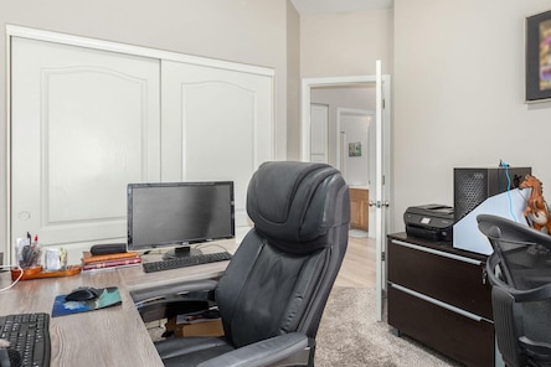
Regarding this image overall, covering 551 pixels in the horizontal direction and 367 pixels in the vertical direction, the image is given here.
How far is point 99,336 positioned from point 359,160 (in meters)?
5.79

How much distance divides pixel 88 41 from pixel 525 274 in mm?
2828

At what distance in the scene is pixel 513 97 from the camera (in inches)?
90.0

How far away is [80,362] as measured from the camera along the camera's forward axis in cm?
108

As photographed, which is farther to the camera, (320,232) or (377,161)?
(377,161)

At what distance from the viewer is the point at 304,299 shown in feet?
4.17

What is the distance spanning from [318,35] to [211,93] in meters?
1.39

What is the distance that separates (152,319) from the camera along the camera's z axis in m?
2.24

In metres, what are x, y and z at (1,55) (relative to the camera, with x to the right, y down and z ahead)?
(-1.60, -0.77, 2.33)

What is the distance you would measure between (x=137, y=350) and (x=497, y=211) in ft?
6.29

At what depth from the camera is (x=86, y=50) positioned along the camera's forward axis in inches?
102

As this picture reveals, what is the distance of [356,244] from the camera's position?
5410mm

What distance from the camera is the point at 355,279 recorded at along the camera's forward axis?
3.99m

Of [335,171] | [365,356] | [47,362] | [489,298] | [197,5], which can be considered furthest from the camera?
[197,5]

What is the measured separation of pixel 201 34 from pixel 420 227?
2.23 metres

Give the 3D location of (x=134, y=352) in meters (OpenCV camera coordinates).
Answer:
(-0.39, 0.47, 1.12)

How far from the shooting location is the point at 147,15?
8.95ft

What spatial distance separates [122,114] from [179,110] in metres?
0.40

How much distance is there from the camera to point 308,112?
146 inches

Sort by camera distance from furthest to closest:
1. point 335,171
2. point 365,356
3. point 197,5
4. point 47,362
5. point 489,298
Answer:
1. point 197,5
2. point 365,356
3. point 489,298
4. point 335,171
5. point 47,362

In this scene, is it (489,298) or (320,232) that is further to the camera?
(489,298)

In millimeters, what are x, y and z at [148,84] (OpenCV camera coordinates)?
(-926, -737, 2800)

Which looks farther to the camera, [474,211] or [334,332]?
[334,332]
